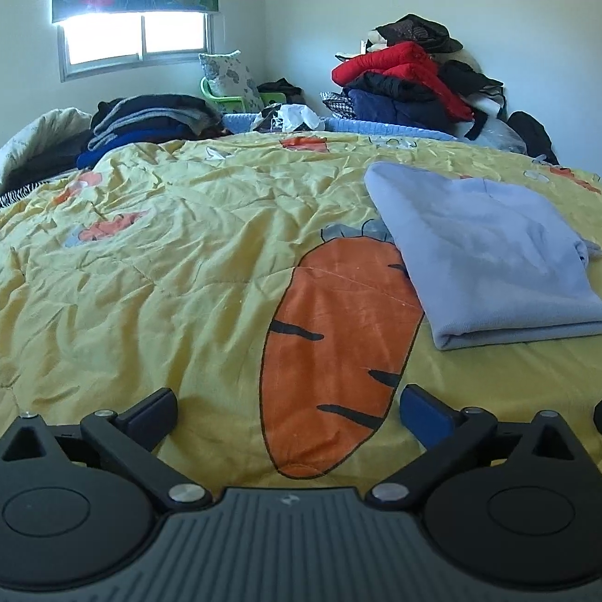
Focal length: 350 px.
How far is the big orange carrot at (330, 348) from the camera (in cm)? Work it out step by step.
Physical span ≈ 7.3 cm
Edge pixels: (269, 326), (401, 375)
Span in pixels = √((401 - 269)² + (375 - 326)²) = 141 px
Distance from the camera = focal length · physical span / span in pixels = 350 · 7.3 / 141 = 18.1 cm
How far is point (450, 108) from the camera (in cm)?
132.6
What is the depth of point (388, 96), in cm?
130.7
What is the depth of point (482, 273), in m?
0.189
